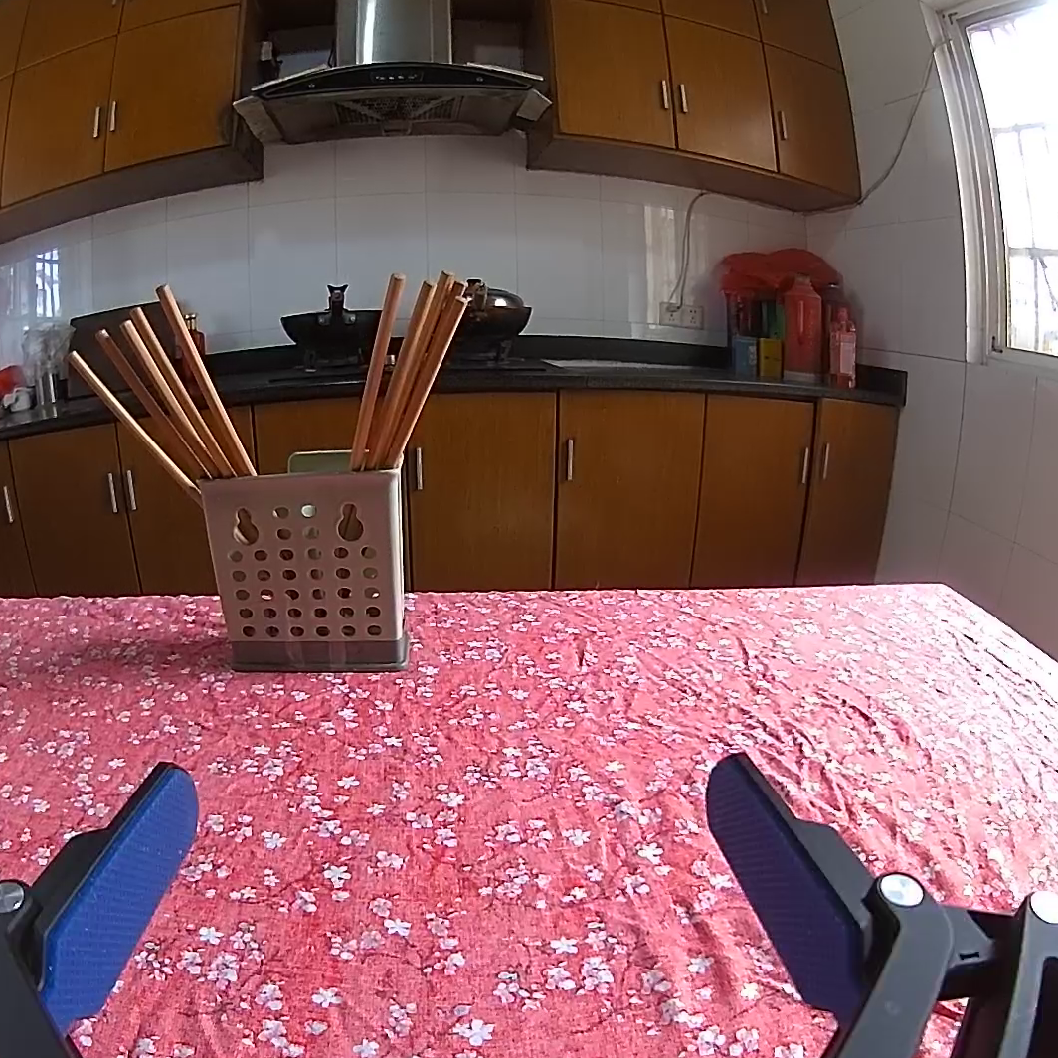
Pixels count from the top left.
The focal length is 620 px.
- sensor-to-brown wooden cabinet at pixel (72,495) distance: 1.468 meters
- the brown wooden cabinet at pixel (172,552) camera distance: 1.563 meters
